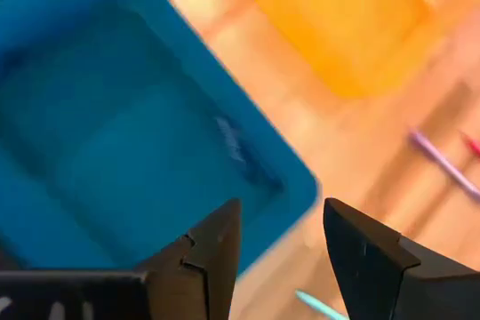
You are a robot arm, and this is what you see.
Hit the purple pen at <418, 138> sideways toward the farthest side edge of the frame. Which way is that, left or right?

Left

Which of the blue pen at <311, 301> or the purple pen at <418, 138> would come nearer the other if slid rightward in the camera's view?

The blue pen

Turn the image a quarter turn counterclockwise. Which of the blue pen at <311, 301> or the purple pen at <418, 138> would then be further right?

The blue pen

